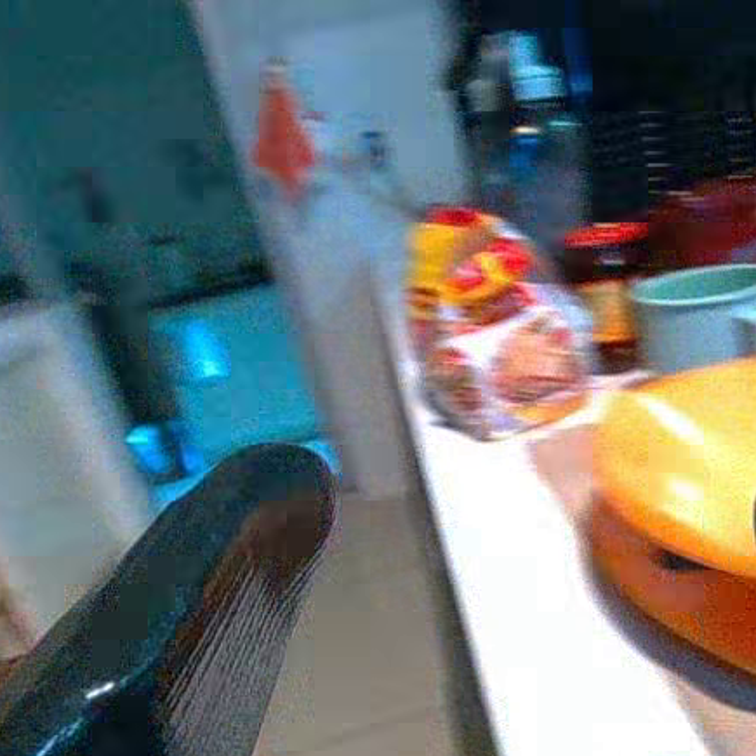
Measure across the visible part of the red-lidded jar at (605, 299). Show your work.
Actual size ≈ 10.5 cm
Edge pixels: (605, 225), (605, 371)
Size in pixels = 371 - 225 = 146 px
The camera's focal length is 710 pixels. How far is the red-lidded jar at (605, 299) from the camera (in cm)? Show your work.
Distance from the camera = focal length · actual size / size in pixels = 710 · 10.5 / 146 = 51.1 cm
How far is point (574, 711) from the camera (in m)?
0.221
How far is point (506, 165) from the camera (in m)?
0.541
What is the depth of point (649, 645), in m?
0.241
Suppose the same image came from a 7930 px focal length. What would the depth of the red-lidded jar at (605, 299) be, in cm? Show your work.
Distance from the camera = focal length · actual size / size in pixels = 7930 · 10.5 / 146 = 570.3 cm
